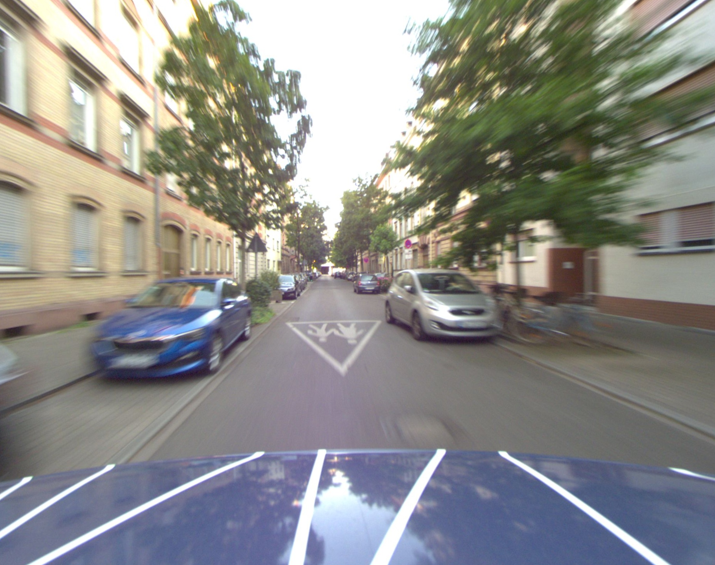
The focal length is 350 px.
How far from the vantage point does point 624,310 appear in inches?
424

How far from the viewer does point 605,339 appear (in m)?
7.20

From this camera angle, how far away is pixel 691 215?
8.94m

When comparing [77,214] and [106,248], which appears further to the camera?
[106,248]

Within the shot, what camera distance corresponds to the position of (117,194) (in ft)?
33.9

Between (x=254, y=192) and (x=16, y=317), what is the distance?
7.26 meters

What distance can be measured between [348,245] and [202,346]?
48339 millimetres

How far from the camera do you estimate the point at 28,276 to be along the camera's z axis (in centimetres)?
704

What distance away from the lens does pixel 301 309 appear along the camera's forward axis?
50.0ft

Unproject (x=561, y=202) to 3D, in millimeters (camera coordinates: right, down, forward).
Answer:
(3382, -1348, 6336)

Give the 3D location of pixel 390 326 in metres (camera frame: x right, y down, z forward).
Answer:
(0.86, 1.27, 10.37)

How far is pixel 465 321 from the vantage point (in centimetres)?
743

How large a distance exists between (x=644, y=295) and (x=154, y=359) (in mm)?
11637

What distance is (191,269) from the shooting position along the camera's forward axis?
17041 mm

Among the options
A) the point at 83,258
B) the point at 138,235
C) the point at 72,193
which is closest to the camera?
the point at 72,193

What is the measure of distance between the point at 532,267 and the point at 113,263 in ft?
50.6

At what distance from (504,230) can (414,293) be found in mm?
3068

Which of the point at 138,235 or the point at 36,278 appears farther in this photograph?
the point at 138,235

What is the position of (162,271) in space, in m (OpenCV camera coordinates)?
(-7.94, -0.43, 13.45)

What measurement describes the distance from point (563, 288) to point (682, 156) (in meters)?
5.89

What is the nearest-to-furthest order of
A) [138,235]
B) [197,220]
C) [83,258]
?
[83,258], [138,235], [197,220]

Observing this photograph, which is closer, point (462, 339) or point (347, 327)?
point (462, 339)

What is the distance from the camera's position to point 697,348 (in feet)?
24.6
